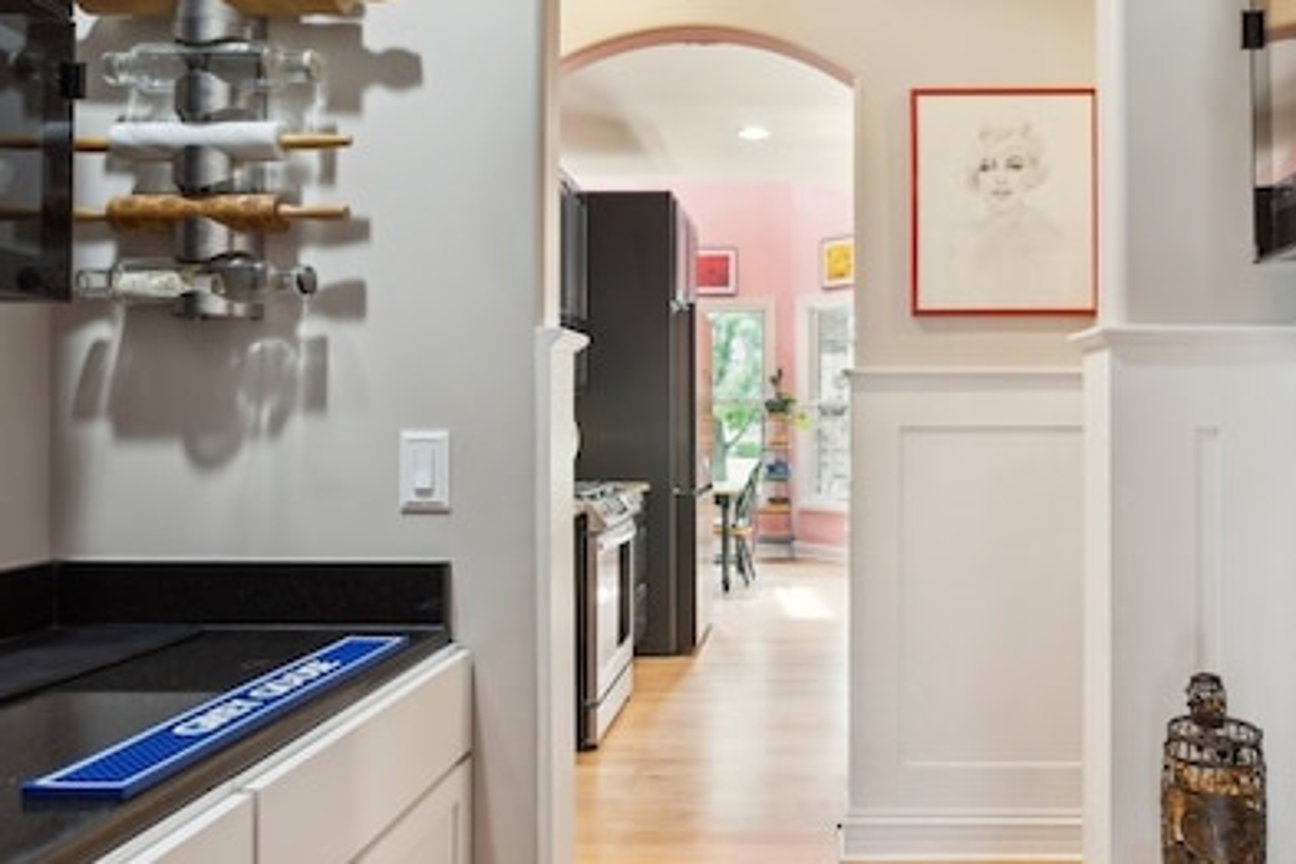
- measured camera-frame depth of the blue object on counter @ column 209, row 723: 53.2 inches
